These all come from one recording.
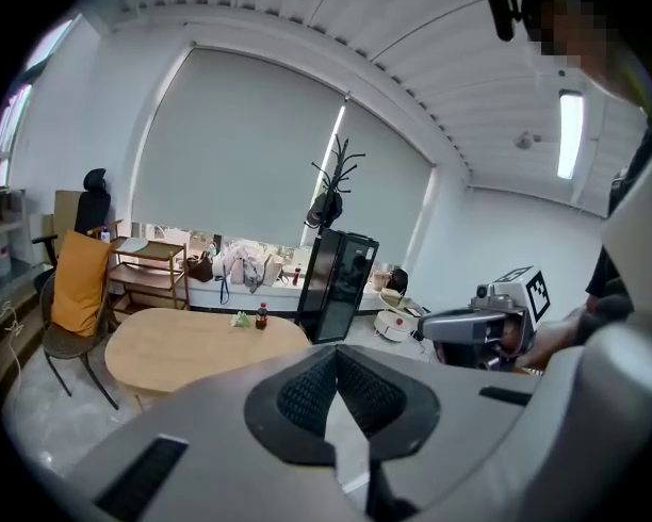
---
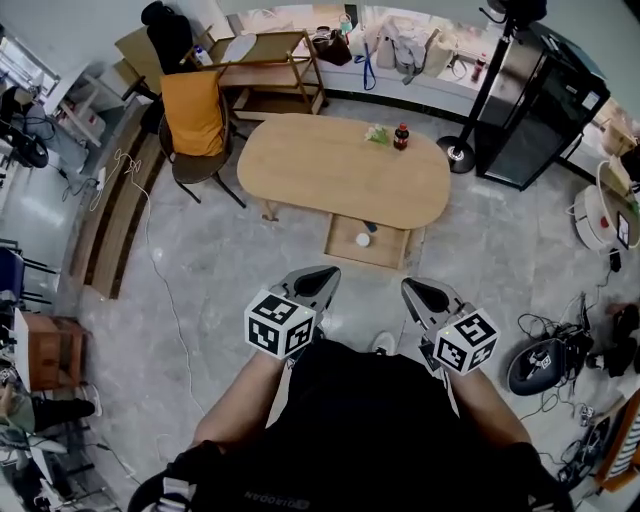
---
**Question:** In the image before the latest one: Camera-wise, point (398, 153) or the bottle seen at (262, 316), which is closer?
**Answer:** bottle seen at (262, 316)

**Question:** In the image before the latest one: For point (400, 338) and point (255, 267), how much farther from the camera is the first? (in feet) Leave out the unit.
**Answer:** 0.9

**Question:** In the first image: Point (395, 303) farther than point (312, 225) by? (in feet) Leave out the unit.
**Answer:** 1.7

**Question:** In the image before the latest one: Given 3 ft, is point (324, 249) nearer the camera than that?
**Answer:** Nope.

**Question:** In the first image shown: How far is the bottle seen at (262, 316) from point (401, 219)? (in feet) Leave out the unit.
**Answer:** 7.0

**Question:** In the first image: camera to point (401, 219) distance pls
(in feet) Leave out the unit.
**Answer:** 7.0

